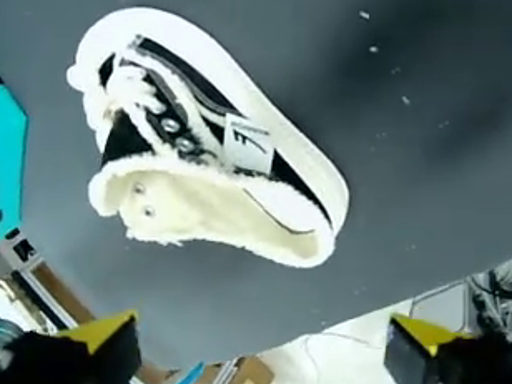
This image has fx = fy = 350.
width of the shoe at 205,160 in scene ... 13.7 centimeters
